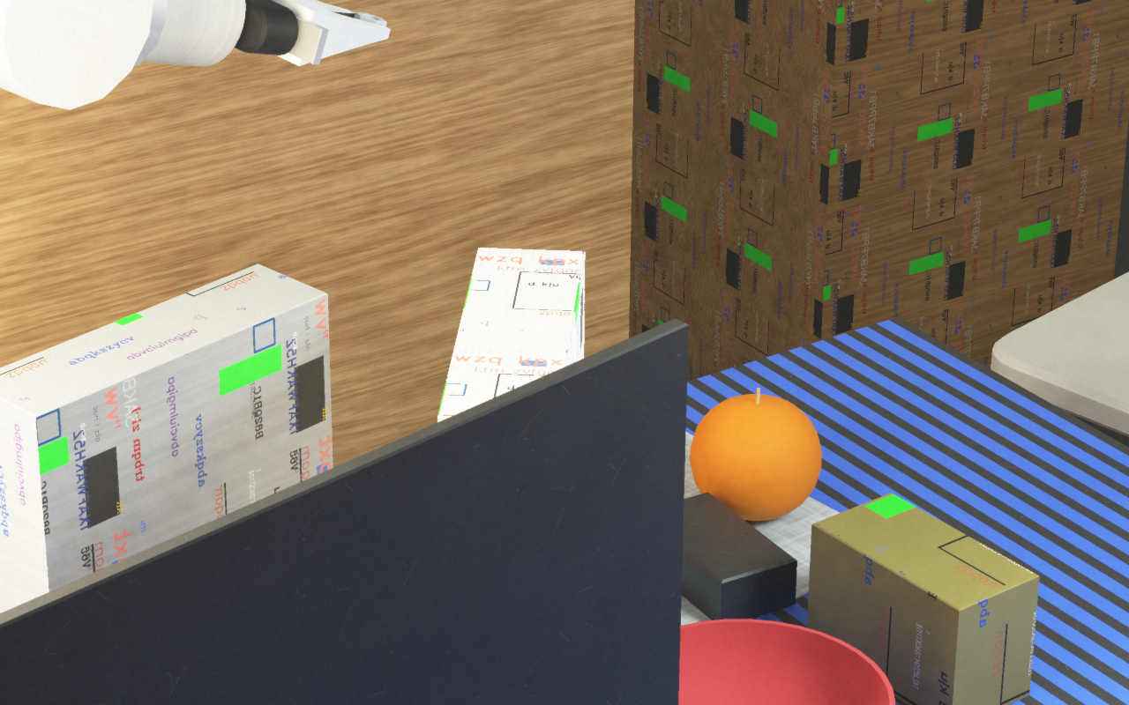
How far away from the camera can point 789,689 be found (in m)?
1.732

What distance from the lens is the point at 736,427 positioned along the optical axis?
191.3 cm

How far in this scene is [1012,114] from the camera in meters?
3.285

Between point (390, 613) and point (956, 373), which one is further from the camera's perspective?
point (956, 373)

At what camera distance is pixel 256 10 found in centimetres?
161.3

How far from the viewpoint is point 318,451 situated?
1.583m

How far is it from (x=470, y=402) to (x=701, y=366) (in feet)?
6.696

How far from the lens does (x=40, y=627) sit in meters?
1.082

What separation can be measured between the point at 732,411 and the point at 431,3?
1.741 ft

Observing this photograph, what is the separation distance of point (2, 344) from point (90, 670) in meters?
1.137

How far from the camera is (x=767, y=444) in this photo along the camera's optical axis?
6.256 feet

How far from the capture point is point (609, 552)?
129.9 centimetres

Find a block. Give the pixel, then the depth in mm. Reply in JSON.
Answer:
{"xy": [732, 564], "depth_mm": 1837}

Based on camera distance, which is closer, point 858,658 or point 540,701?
point 540,701

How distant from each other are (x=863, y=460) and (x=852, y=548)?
0.267m

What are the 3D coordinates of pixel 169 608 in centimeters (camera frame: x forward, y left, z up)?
(112.5, 14.2, -9.3)

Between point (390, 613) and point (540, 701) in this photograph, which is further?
point (540, 701)

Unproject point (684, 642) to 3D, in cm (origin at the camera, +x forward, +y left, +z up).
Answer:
(173.1, -6.6, -16.1)
